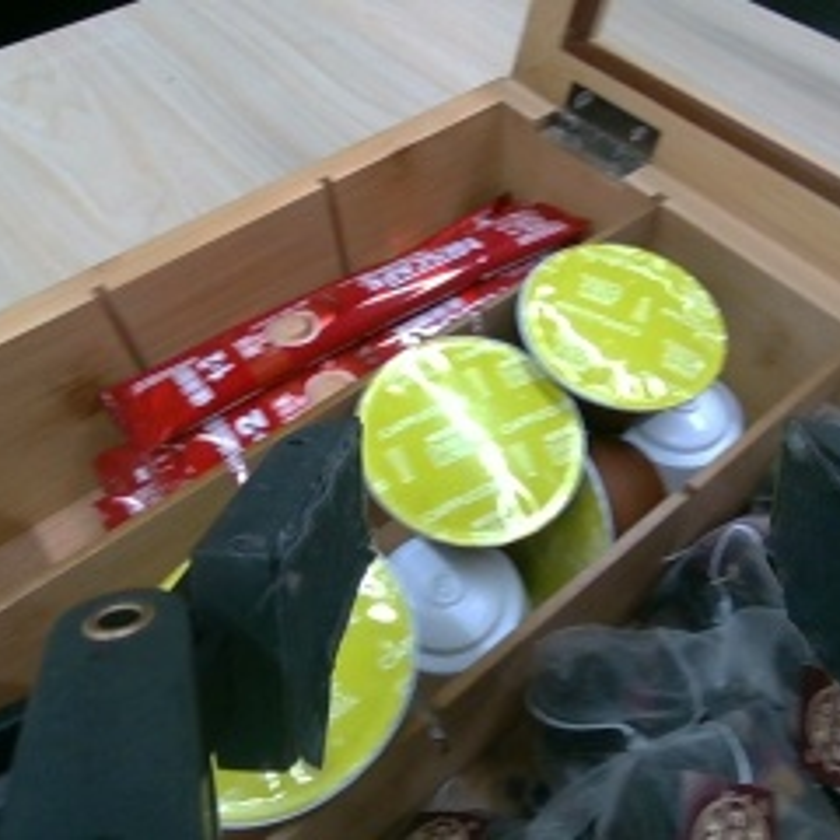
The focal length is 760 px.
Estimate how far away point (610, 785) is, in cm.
13.9
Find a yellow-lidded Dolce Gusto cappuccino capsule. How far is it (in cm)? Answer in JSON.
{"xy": [474, 432], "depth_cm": 17.5}
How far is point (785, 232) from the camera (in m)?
0.209
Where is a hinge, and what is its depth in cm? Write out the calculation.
Position in the image: (589, 127)
Endpoints: (587, 156), (618, 105)
Size in the image = √((618 − 587)² + (156 − 105)²) = 60 px
Actual size ≈ 1.8 cm
Distance = focal length × actual size / size in the image = 760 × 1.8 / 60 = 22.8 cm
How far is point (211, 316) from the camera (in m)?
0.224
